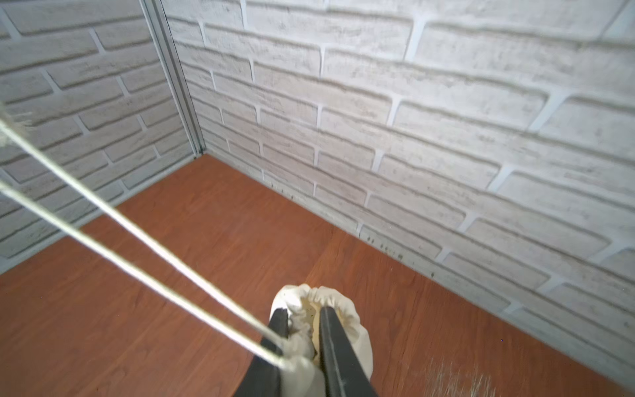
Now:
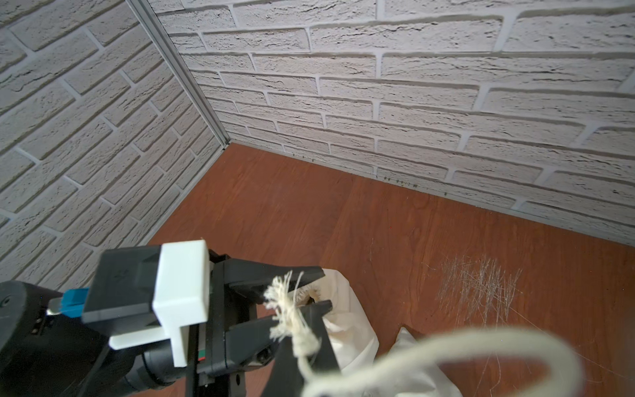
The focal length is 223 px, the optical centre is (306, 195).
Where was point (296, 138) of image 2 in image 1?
[280, 168]
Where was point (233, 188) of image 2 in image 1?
[190, 204]
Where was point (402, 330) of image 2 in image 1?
out of view
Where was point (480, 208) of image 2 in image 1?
[471, 303]
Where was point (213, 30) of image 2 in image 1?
[217, 25]
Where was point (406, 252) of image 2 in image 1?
[384, 342]
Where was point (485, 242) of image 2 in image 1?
[477, 349]
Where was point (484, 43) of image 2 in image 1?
[519, 119]
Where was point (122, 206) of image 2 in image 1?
[30, 187]
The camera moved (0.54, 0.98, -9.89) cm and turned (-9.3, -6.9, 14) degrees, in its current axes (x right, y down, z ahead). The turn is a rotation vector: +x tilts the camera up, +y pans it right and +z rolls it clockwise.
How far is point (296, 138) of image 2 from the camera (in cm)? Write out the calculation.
Match in image 1: (280, 168)
Lens distortion: small
With the camera's turn undone = (280, 168) rotated by (9.3, 6.9, -14) degrees = (296, 135)
Parallax in y = 135 - 138 = -3 px, too small to triangulate
Depth ≈ 68.6 cm
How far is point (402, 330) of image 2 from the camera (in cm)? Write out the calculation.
Match in image 1: out of view, so can't triangulate
Depth ≈ 40.3 cm
